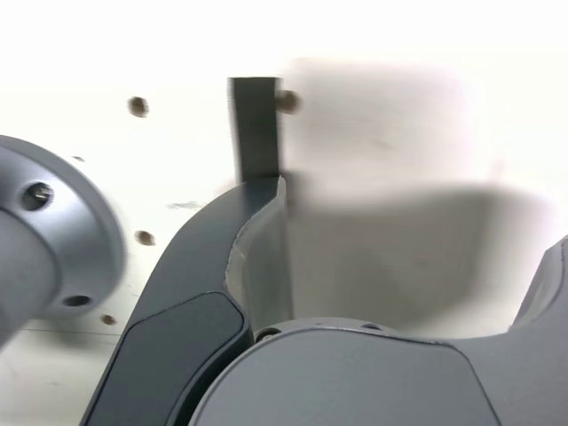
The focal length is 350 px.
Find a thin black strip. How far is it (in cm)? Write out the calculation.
Pixel: (256, 127)
Endpoints: (235, 130), (277, 130)
Size in the image = 277 - 235 = 42 px
Actual size ≈ 1.8 cm
Depth = focal length * actual size / size in the image = 350 * 1.8 / 42 = 15.0 cm
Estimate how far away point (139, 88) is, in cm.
14.1
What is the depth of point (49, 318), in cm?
19.4
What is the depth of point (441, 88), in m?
0.131
